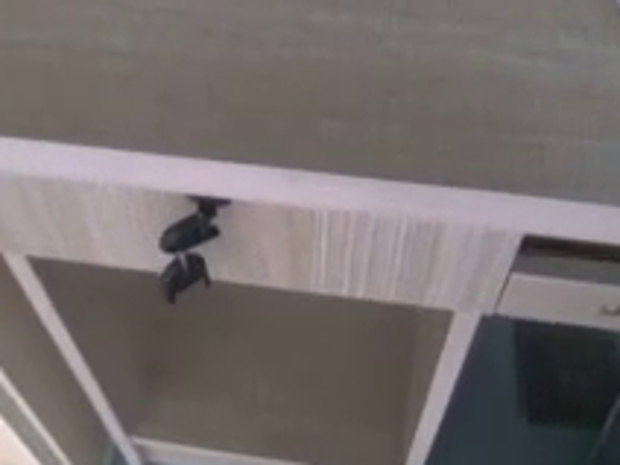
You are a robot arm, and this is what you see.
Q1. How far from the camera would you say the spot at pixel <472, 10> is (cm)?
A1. 42cm

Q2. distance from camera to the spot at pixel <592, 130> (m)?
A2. 0.39m

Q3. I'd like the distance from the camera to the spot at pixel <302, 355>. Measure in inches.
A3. 36in

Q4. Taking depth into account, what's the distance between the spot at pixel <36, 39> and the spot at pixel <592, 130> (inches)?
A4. 9in

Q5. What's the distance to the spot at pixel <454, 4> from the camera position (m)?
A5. 0.42m

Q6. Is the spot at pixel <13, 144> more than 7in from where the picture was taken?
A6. yes

